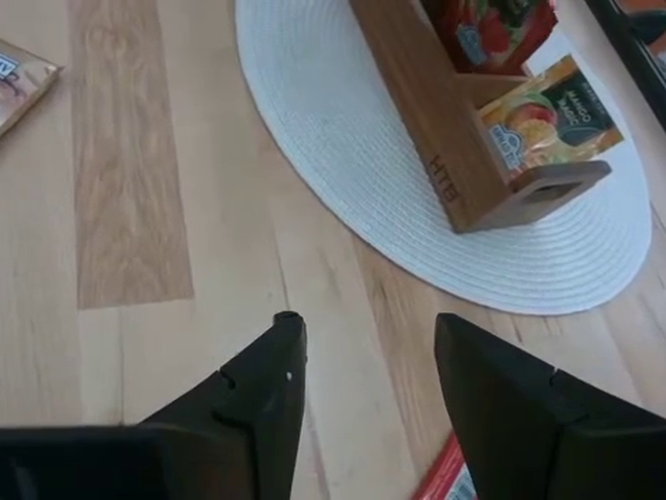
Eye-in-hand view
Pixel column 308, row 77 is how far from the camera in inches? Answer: 11.2 in
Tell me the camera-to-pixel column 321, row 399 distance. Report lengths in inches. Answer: 7.9 in
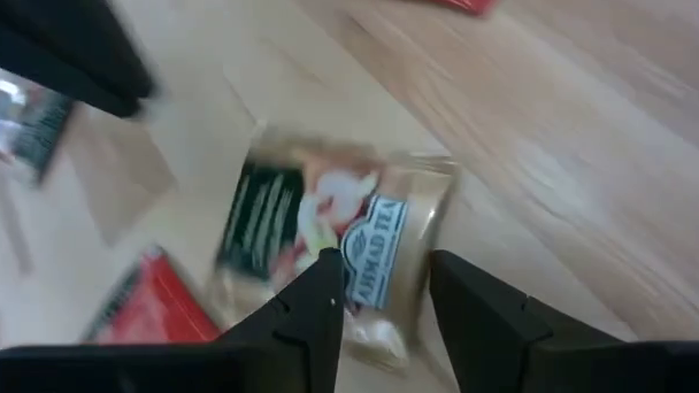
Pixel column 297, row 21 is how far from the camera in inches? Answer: 5.4 in
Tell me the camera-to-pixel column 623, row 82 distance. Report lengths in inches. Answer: 3.7 in
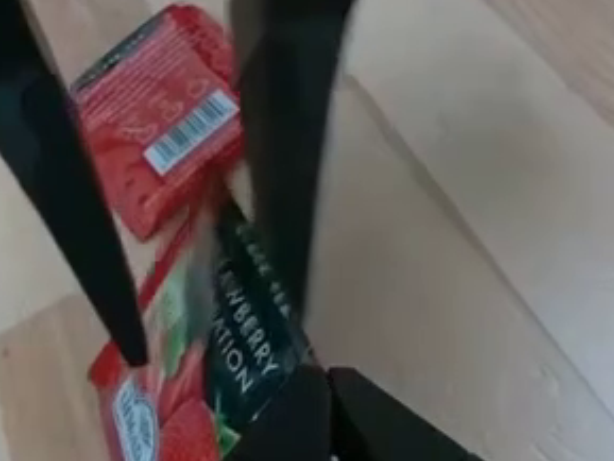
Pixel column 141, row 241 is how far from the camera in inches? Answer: 7.7 in
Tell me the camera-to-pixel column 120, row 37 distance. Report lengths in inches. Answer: 9.8 in
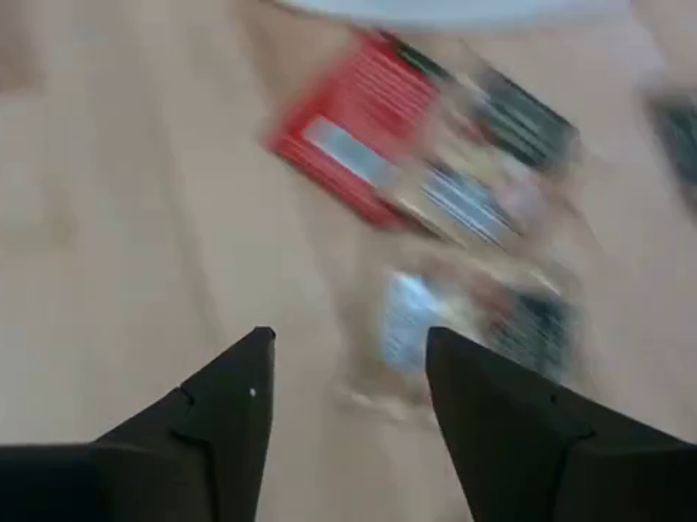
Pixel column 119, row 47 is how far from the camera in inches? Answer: 7.8 in
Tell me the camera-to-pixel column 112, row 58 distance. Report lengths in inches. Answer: 7.7 in
